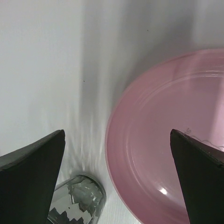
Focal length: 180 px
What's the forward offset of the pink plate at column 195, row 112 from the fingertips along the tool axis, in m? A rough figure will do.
0.03 m from the fingertips.
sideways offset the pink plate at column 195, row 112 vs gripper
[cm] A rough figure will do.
Maybe 8 cm right.
